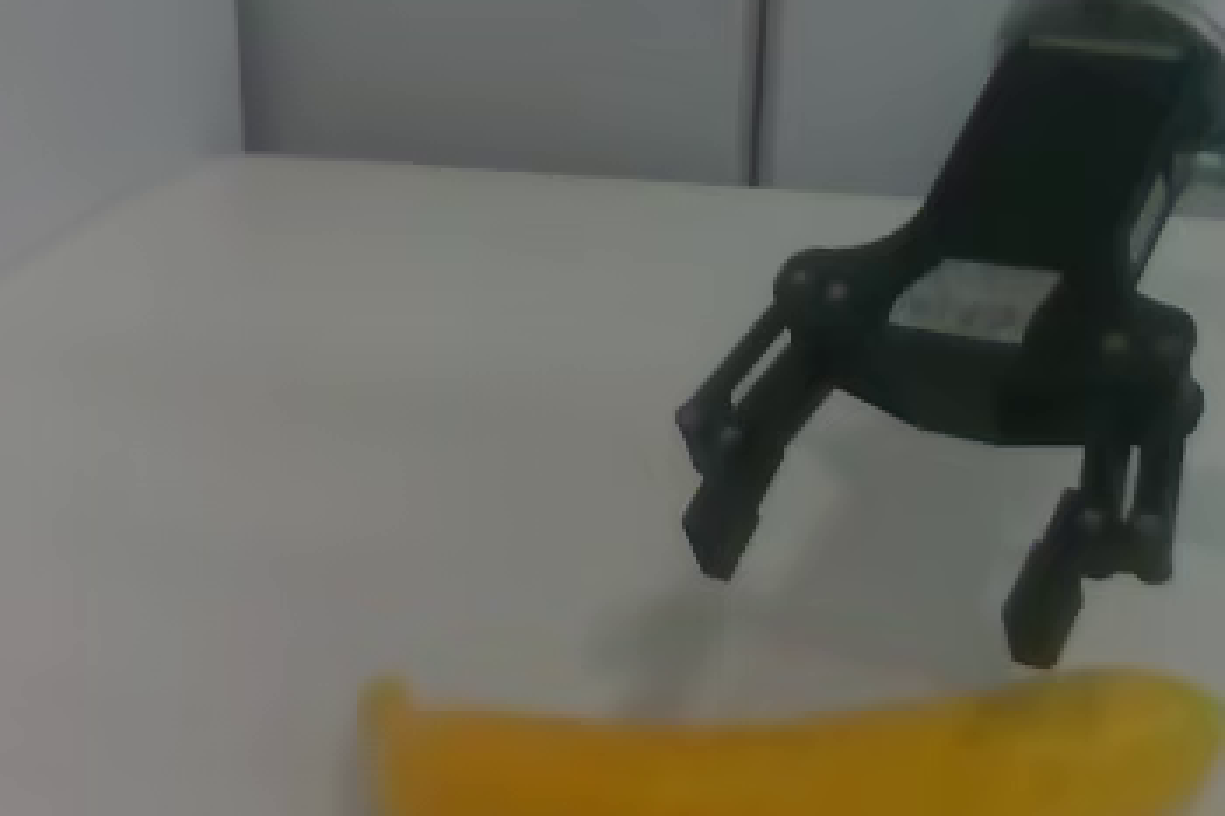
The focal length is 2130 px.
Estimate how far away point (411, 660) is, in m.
0.527
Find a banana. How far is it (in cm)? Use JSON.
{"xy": [911, 800], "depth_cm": 42.7}
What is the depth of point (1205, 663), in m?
0.516
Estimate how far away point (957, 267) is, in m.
0.463
